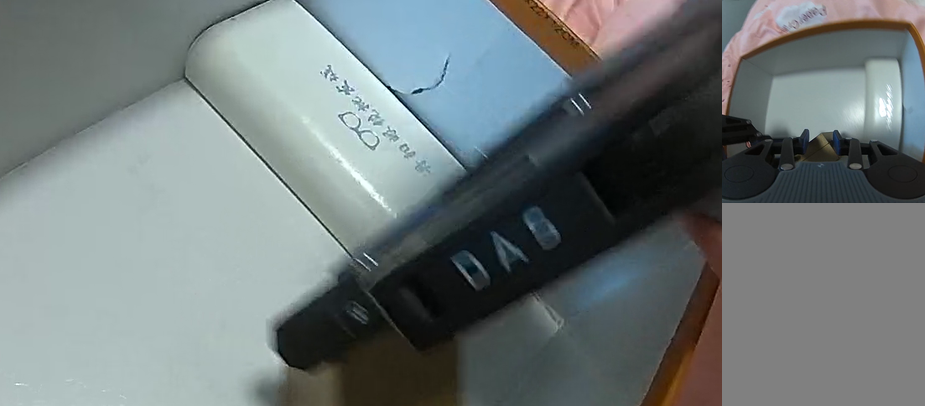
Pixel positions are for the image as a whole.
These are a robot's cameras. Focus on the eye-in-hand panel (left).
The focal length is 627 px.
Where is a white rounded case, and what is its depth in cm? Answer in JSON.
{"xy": [308, 91], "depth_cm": 26.3}
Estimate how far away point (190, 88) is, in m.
0.277
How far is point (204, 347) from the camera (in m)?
0.234
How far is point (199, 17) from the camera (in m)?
0.247
